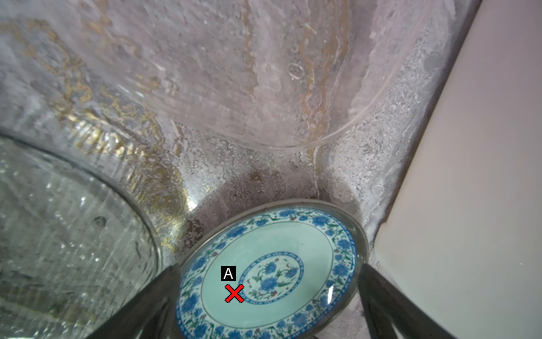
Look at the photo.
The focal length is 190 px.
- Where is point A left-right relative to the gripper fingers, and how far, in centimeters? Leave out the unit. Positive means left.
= +2.5
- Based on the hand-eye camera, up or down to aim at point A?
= down
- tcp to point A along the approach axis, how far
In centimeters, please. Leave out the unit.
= 2.8
